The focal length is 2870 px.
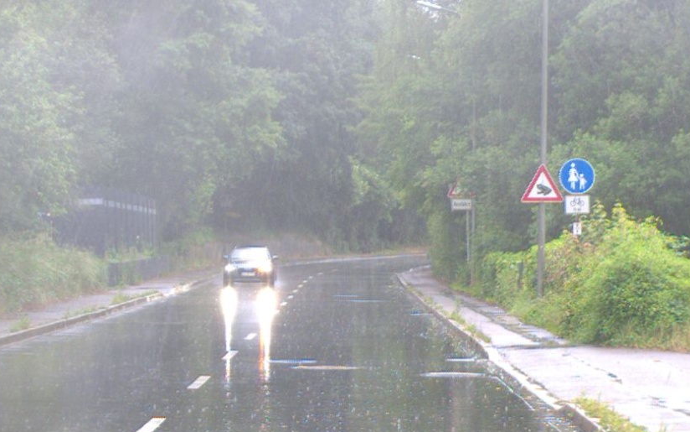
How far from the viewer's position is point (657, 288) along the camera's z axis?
41839mm

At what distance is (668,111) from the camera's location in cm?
6962

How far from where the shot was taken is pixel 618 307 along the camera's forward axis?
42662 millimetres

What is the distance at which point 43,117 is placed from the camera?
5832 centimetres

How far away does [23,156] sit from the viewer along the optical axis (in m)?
56.6

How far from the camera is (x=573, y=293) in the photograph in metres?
53.7

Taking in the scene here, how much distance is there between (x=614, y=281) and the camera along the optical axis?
140ft

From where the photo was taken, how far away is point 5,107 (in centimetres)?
5756
